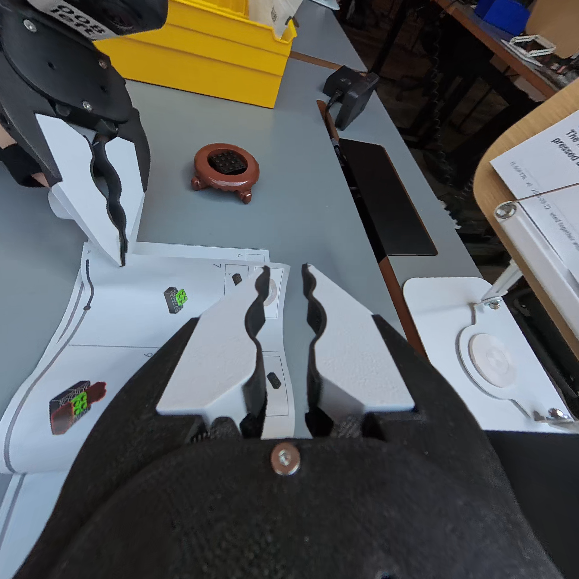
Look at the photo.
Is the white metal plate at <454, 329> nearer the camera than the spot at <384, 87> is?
yes
